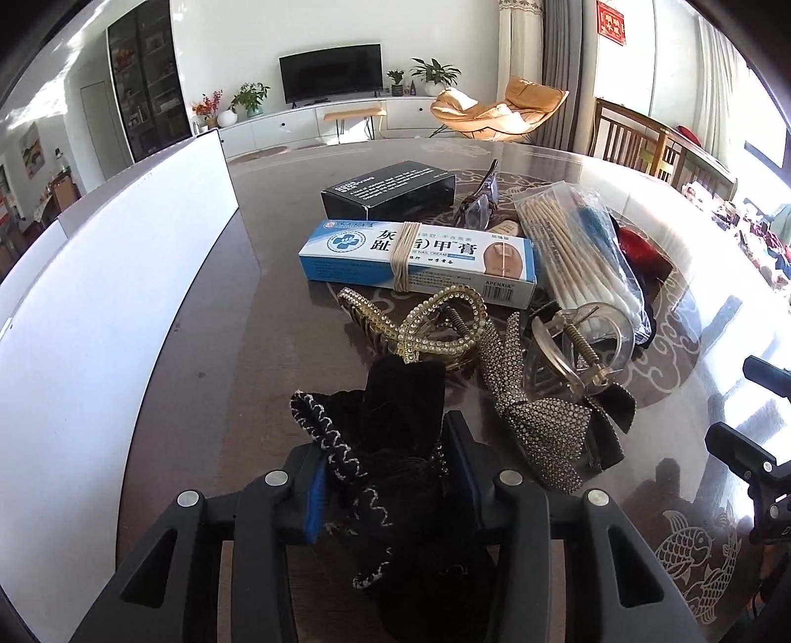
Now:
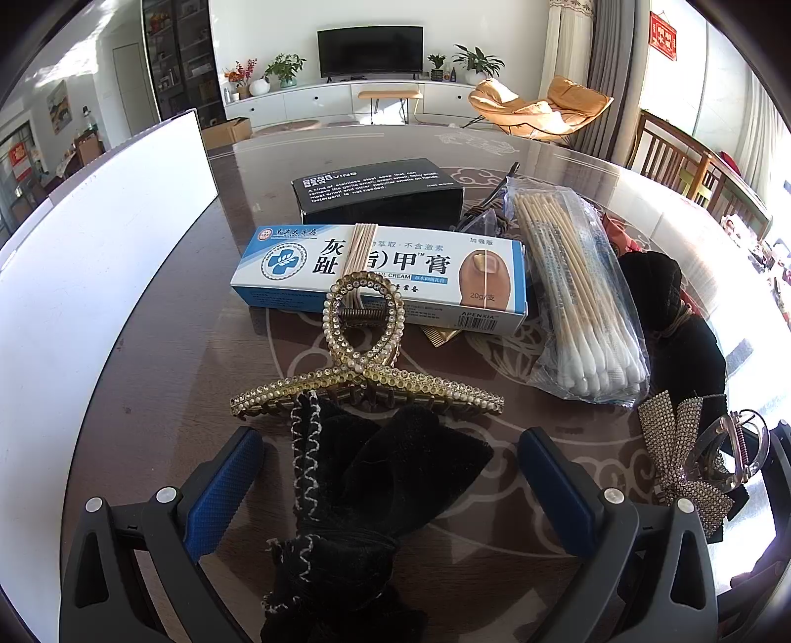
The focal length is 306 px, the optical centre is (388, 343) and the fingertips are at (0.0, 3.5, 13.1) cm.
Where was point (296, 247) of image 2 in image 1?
[356, 233]
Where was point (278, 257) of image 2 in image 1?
[341, 239]
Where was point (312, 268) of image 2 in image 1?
[370, 246]
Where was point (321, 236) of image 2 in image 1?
[377, 228]
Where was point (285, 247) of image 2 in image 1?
[347, 233]
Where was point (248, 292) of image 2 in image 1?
[314, 265]
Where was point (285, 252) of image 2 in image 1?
[347, 236]
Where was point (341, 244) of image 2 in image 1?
[393, 233]
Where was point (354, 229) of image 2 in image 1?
[403, 225]
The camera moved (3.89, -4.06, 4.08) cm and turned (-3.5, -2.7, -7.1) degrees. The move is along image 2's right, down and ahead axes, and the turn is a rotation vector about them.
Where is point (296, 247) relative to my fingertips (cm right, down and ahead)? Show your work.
Same point in image 1: (356, 233)
Lens distortion: small
With the camera's turn undone = (356, 233) rotated by (3.5, 2.7, 7.1) degrees = (385, 209)
Disparity in x = 385 - 296 = 89 px
Pixels from centre = 385 - 388 = -3 px
Depth = (focal length * move right - pixels from centre * move ahead) / disparity = (306 * 3.89 - (-3) * 4.08) / 89 = (1190.34 - (-12.24)) / 89 = 1202.58 / 89 = 13.5 cm
Right of the camera ~ -4.4 cm
Down from the camera ~ -4.6 cm
Offset = (right, down, depth) - fingertips = (-4.4, -4.6, 13.5) - (0.0, 3.5, 13.1) = (-4.4, -8.1, 0.4) cm
Would the fingertips close on that exact spot? no
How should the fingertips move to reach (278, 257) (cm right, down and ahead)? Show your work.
Same point in image 1: (341, 239)
Lens distortion: small
With the camera's turn undone = (341, 239) rotated by (3.5, 2.7, 7.1) degrees = (369, 214)
Disparity in x = 369 - 278 = 91 px
Pixels from centre = 369 - 388 = -19 px
Depth = (focal length * move right - pixels from centre * move ahead) / disparity = (306 * 3.89 - (-19) * 4.08) / 91 = (1190.34 - (-77.52)) / 91 = 1267.86 / 91 = 13.9 cm
Right of the camera ~ -5.5 cm
Down from the camera ~ -4.2 cm
Offset = (right, down, depth) - fingertips = (-5.5, -4.2, 13.9) - (0.0, 3.5, 13.1) = (-5.5, -7.7, 0.8) cm
Would the fingertips close on that exact spot? no
